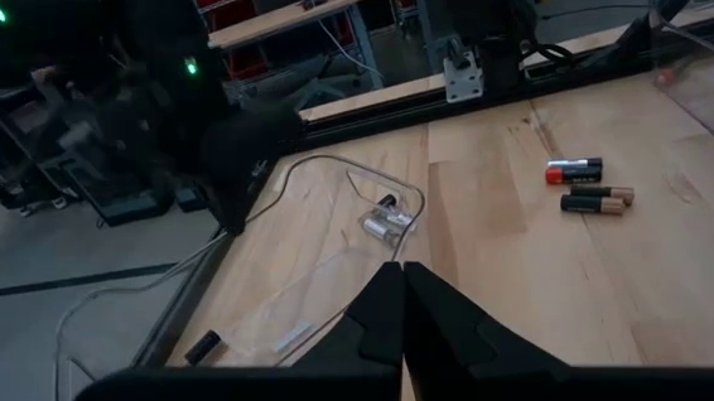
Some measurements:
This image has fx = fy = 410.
- Is the spot at (x=365, y=294) out past 2 inches from the camera?
(A) No
(B) Yes
- (B)
- The spot at (x=404, y=302) is less than 2 inches from camera, true?
(A) No
(B) Yes
- (A)
- From where the camera is, is the spot at (x=43, y=25) the more distant one compared to the spot at (x=4, y=352)?
(A) No
(B) Yes
- (A)
- Depth reading at the spot at (x=337, y=362)?
(A) 1.2 inches
(B) 2.2 inches
(C) 4.2 inches
- (B)
- Give an estimate of the distance between the spot at (x=337, y=362) and the spot at (x=4, y=352).
(A) 203.0 inches
(B) 104.3 inches
- (B)
